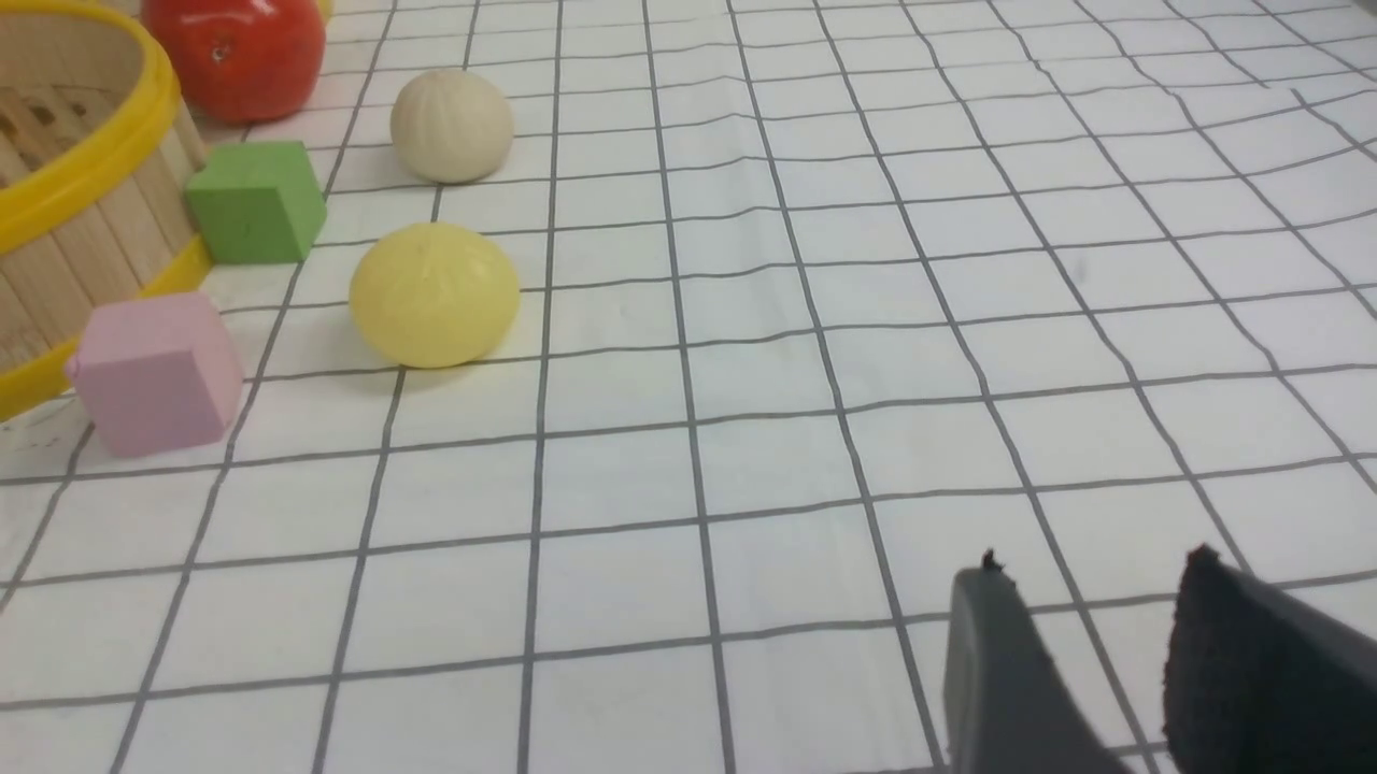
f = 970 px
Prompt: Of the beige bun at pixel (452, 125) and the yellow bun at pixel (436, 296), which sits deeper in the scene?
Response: the beige bun

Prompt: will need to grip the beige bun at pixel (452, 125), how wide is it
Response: 5.2 cm

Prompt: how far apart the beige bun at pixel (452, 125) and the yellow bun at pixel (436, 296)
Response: 12.7 cm

